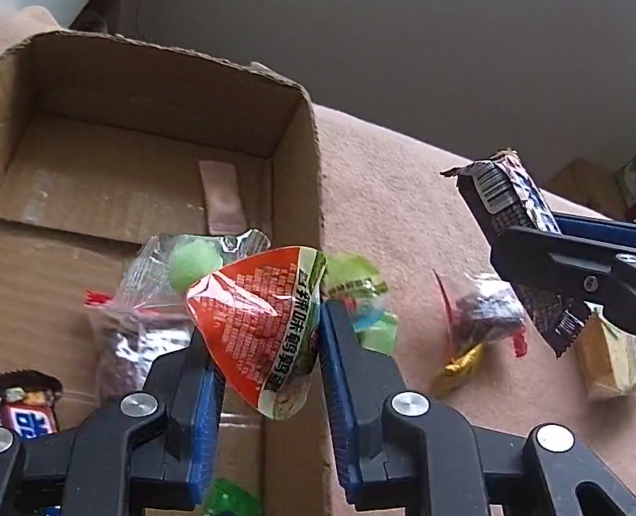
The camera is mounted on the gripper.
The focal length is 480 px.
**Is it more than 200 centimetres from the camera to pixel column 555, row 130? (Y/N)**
N

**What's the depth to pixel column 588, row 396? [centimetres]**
31.2 centimetres

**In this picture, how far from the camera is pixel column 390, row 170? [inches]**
13.2 inches

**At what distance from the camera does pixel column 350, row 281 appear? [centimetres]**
26.2 centimetres

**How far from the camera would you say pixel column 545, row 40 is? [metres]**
0.702 metres

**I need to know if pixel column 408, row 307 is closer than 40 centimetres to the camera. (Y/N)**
Y

